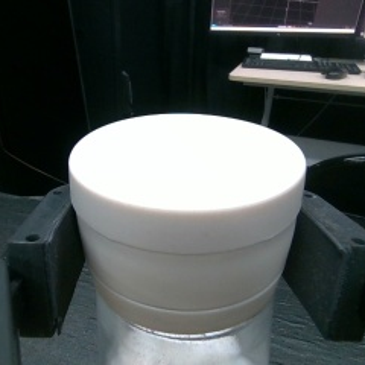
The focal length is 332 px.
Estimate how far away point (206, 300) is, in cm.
7.1
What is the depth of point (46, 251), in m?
0.069
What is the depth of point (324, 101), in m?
1.759
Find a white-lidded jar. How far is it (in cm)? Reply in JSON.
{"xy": [186, 228], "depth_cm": 6.3}
